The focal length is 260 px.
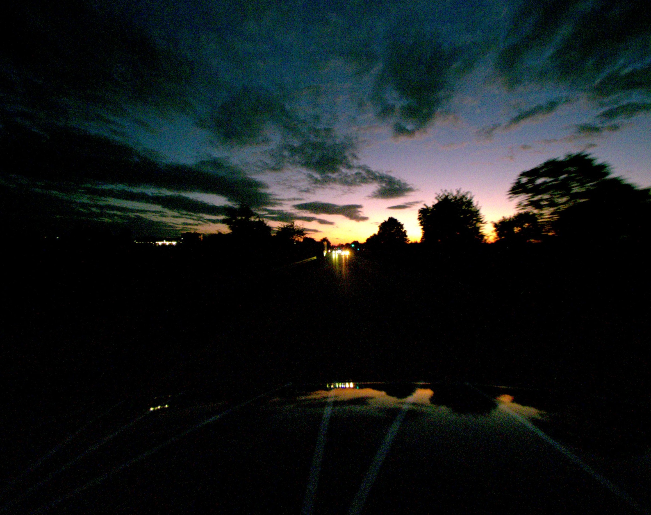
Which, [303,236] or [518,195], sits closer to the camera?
[518,195]

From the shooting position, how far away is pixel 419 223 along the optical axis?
50.9 metres

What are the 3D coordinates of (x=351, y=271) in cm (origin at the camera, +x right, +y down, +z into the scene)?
(190, 103, 1927)

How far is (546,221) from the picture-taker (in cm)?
2361

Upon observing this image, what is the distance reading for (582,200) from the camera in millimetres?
19783

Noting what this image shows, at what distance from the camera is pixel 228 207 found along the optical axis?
54.0m

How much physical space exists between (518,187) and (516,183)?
1.92 meters

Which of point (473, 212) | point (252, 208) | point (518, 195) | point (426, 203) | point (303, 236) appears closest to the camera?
point (518, 195)

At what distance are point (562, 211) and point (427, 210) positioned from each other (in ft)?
92.4

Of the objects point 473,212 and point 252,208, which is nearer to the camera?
point 473,212

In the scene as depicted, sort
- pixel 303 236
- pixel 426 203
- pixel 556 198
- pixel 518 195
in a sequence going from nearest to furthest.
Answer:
pixel 556 198
pixel 518 195
pixel 426 203
pixel 303 236

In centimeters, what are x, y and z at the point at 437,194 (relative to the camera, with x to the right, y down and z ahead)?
(1885, -1067, 4257)

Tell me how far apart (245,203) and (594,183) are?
5276 cm

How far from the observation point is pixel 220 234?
1627 inches

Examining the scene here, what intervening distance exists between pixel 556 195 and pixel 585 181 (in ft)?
8.21

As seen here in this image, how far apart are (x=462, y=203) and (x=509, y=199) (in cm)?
1502

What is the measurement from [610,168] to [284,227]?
6645 centimetres

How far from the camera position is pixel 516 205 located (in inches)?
1111

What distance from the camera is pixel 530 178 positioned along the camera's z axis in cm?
2673

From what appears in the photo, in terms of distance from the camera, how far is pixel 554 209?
2352cm

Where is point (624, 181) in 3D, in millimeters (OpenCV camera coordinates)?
(24530, -6256, 20023)

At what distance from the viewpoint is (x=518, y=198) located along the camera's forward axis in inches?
1039

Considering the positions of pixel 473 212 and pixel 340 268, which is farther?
pixel 473 212
